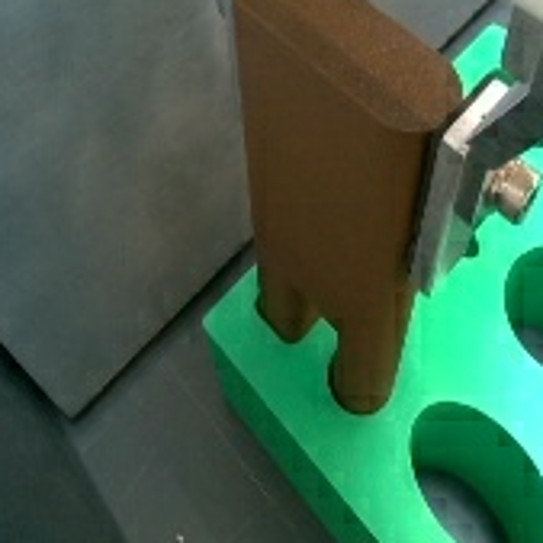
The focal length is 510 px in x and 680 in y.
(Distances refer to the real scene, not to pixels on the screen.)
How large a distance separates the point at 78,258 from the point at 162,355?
0.184ft

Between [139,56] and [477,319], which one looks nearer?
[477,319]

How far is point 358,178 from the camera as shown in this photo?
12.3cm

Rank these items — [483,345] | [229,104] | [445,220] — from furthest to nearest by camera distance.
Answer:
[229,104] > [483,345] > [445,220]

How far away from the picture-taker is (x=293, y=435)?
19.0cm

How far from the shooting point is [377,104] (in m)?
0.110

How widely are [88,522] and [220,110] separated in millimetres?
171

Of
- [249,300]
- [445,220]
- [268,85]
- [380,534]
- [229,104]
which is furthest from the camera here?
[229,104]

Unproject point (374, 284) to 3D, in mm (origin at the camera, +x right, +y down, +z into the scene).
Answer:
(29, 3, 141)

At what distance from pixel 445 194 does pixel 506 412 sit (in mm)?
104

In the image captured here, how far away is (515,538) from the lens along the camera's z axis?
7.82 inches

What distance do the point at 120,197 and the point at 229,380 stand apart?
0.309 feet

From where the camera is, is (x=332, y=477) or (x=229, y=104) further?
(x=229, y=104)

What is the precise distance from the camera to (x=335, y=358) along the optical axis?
0.186m

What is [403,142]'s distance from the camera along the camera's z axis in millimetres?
108

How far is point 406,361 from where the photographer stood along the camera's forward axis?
0.198 meters

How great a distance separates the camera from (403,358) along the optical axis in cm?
19.9

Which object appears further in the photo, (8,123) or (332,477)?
(8,123)

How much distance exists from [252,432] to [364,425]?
7.3cm

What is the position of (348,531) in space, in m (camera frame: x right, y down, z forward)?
(0.030, 0.075, 0.191)

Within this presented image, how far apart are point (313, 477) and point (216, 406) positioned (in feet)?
0.249

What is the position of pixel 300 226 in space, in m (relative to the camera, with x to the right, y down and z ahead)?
(0.009, -0.011, 0.158)

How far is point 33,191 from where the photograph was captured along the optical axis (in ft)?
0.803
